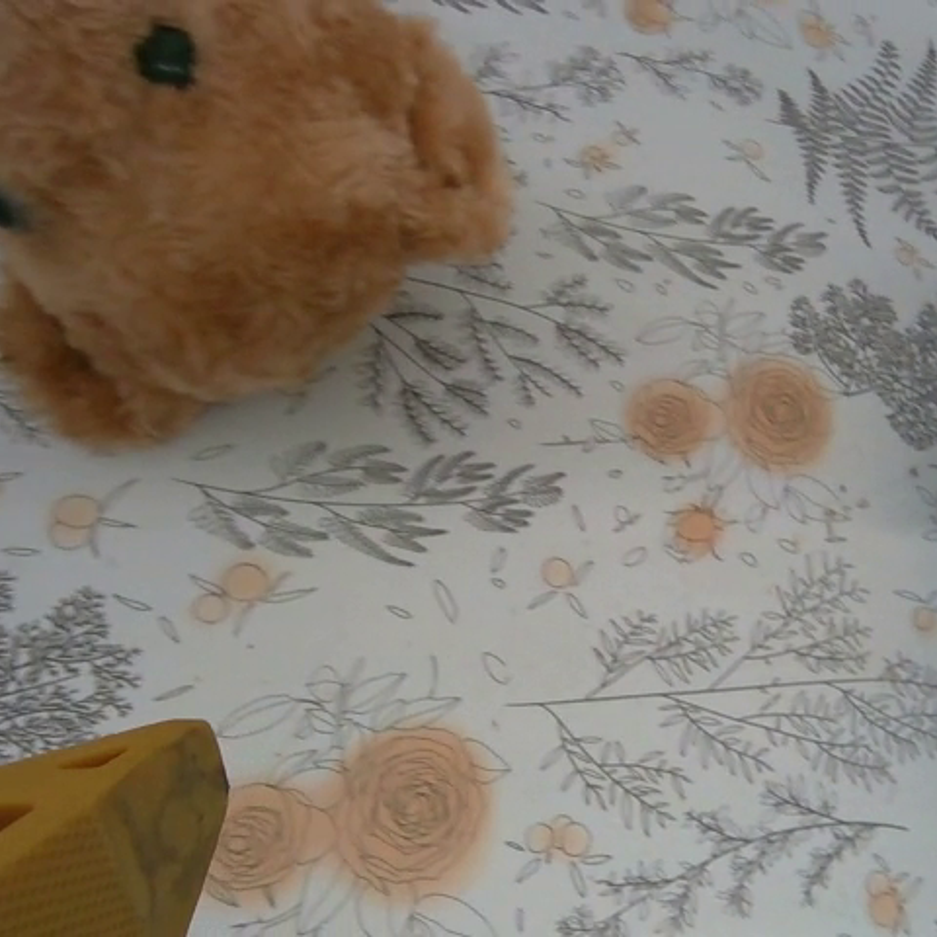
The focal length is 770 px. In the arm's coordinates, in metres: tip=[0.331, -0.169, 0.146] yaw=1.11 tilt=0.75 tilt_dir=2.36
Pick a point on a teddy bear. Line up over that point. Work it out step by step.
Teddy bear: at (209, 184)
Where the gripper would land: (461, 707)
Gap right in the picture ≈ -0.064 m
Gap up in the picture ≈ 0.106 m
Picture right, in the arm's axes = (cos(yaw), sin(yaw)) = (cos(1.11), sin(1.11)) = (0.445, 0.896)
Picture up, in the arm's axes = (-sin(yaw), cos(yaw)) = (-0.896, 0.445)
Move = gap right * picture right + gap up * picture up = -0.064 * (0.445, 0.896) + 0.106 * (-0.896, 0.445) = (-0.123, -0.010) m
Target = tip + move = (0.331, -0.169) + (-0.123, -0.010) = (0.208, -0.179) m
Length of the move = sqrt((-0.123)^2 + (-0.010)^2) = 0.123 m
Lined up before the move (within 0.02 m)? 0.123 >= 0.02, so no
